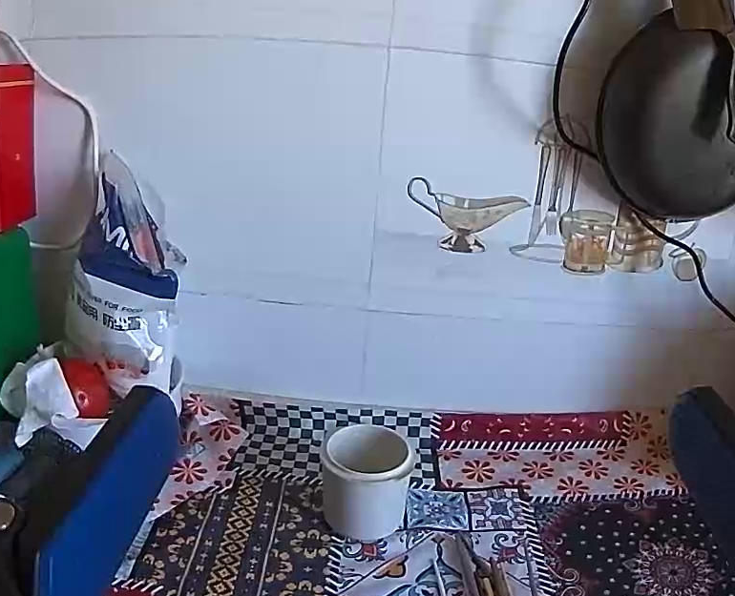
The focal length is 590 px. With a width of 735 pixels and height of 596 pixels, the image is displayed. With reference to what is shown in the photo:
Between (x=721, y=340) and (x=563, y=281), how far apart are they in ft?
0.826

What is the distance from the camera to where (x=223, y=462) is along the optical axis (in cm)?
62.9

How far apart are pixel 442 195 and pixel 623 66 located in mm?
237

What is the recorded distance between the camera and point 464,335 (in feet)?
2.242

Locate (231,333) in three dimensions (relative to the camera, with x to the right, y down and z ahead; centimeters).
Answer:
(-16.5, 4.5, 69.9)

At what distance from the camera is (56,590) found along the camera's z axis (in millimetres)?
71

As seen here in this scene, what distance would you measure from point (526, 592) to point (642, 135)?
46.1 centimetres

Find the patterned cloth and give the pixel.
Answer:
[270,573]

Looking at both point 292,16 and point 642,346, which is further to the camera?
point 642,346

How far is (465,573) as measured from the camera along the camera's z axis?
514 mm

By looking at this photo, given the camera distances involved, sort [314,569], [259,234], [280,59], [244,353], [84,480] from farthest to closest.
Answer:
[244,353]
[259,234]
[280,59]
[314,569]
[84,480]

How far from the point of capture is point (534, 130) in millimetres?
589

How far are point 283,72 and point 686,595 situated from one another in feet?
2.239

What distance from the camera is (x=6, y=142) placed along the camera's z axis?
560 mm

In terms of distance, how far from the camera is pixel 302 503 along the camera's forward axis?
608mm

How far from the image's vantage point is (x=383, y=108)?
589 millimetres

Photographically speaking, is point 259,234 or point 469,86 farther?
point 259,234

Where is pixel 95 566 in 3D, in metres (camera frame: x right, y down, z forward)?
(-0.046, 0.046, 0.083)
